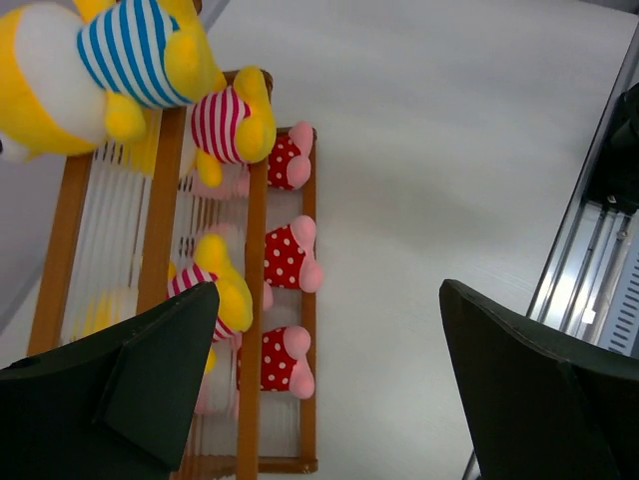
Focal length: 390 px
Judged by distance to the camera, the toy at (81, 77) versus the pink-white striped shirt at (218, 114) is closer.
The gripper lines up with the pink-white striped shirt at (218, 114) by moving to the left.
To reach the toy at (81, 77), the pink-white striped shirt at (218, 114) would have to move horizontally in the image, toward the left.
